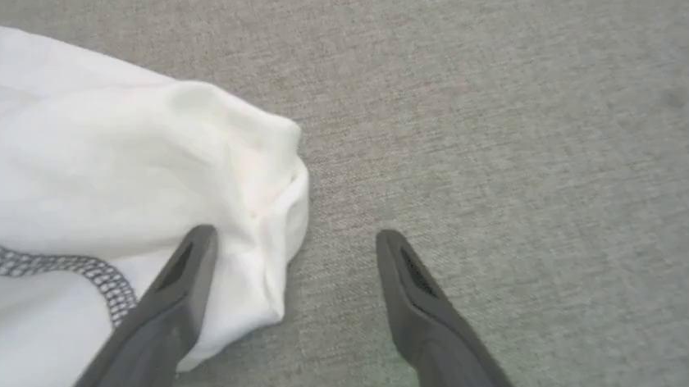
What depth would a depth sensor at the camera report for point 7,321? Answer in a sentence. It's 9.3 cm away.
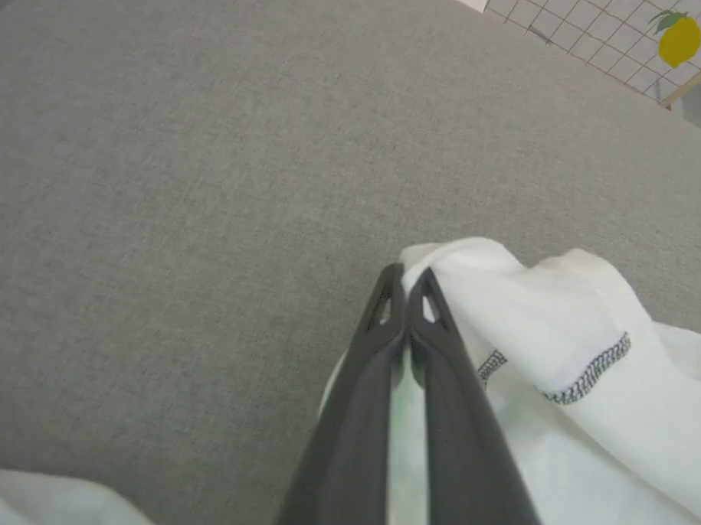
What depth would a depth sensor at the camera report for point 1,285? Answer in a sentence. It's 16.4 cm away.
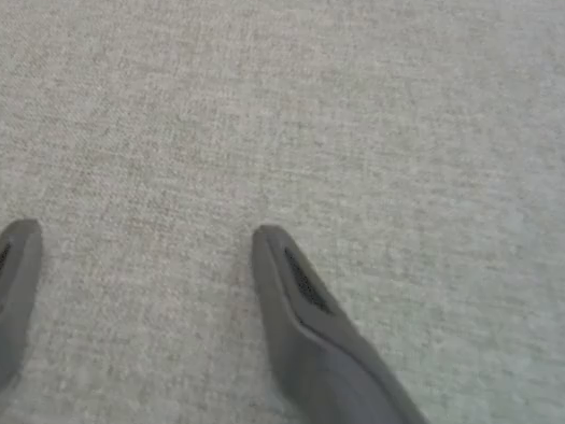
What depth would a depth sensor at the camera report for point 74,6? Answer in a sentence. It's 14.8 cm away.
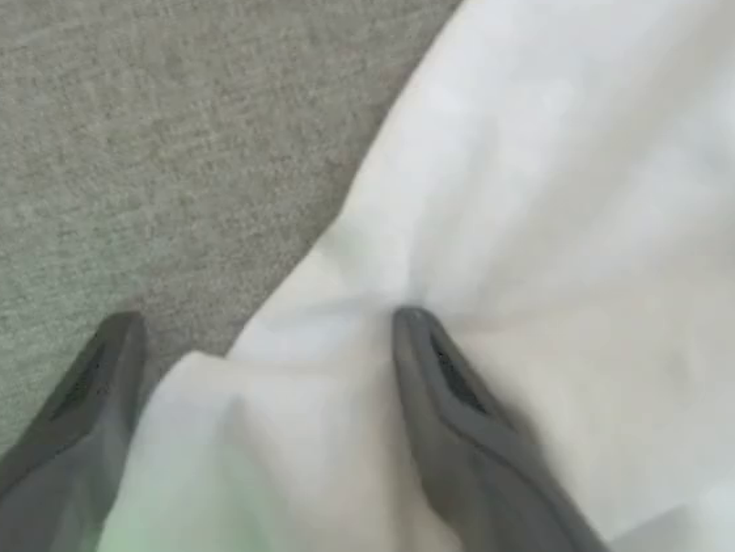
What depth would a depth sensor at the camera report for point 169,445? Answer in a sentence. It's 9.4 cm away.
